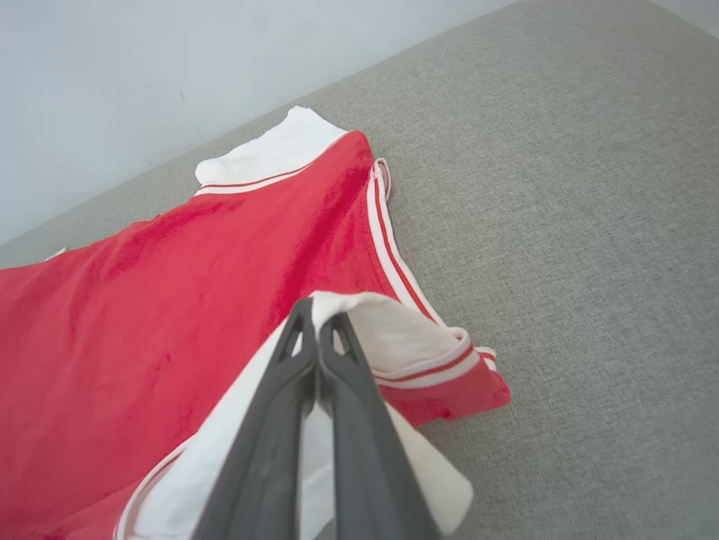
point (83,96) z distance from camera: 503 millimeters
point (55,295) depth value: 311 millimeters
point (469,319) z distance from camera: 210 millimeters
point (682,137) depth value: 243 millimeters
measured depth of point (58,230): 396 millimeters
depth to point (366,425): 64 millimeters
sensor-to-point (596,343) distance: 190 millimeters
